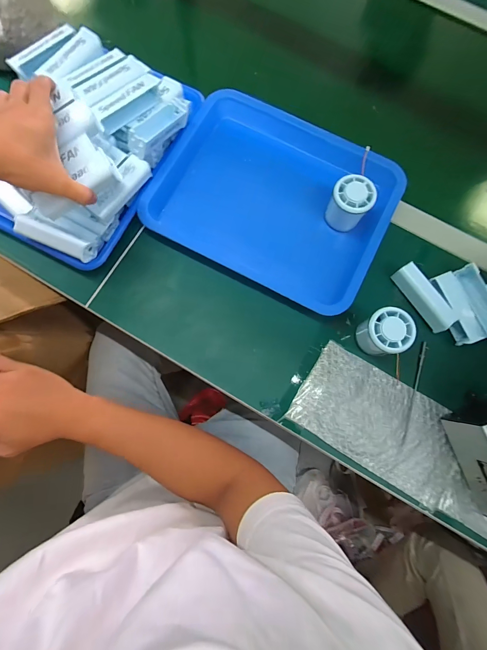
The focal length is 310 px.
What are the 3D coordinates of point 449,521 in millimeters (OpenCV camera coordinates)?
(255, 243, 378)

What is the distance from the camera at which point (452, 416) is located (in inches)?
15.45

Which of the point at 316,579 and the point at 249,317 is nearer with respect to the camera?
the point at 316,579

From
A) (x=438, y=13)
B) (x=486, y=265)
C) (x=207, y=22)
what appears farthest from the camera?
(x=207, y=22)

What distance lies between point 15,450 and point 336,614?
0.343 m

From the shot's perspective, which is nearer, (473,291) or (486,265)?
(473,291)

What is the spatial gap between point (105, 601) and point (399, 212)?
881 mm

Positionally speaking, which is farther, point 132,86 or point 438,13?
point 438,13

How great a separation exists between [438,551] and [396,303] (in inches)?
23.73

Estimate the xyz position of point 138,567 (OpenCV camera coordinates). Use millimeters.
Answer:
(-92, 213, 269)

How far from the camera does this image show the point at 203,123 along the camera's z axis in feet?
1.559

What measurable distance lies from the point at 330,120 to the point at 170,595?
116.4 centimetres

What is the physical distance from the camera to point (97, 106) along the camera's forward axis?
0.409 metres

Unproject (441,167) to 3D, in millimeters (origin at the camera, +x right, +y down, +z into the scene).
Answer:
(540, -429, 832)

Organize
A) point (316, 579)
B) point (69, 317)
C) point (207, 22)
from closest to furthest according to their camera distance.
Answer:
point (316, 579) → point (69, 317) → point (207, 22)

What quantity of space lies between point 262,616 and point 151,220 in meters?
0.450

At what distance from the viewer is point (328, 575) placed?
25.4cm

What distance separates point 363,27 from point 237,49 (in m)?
0.355

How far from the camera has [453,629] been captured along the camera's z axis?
0.623 m

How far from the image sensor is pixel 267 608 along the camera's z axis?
0.224 metres

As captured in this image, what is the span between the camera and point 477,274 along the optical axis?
0.421 meters

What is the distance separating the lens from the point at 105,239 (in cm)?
44.2

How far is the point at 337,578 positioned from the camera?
251mm
